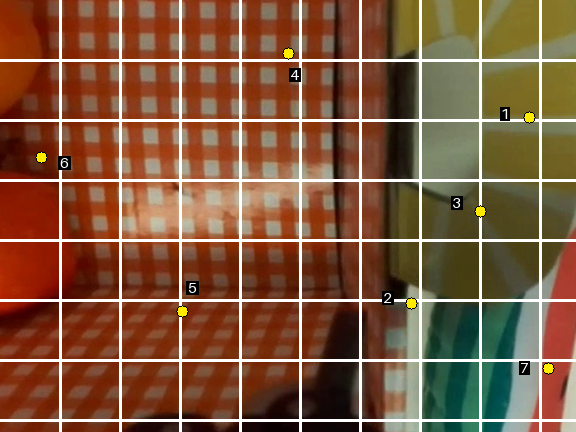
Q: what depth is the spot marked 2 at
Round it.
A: approximately 11 in
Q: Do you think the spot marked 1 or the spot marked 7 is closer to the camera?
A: the spot marked 1
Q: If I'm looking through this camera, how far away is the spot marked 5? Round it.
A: approximately 10 in
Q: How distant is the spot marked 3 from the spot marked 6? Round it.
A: approximately 7 in
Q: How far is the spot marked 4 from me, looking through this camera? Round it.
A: approximately 10 in
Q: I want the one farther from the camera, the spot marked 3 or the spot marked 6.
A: the spot marked 6
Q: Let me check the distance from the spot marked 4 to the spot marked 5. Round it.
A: approximately 4 in
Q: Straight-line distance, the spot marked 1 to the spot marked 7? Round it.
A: approximately 4 in
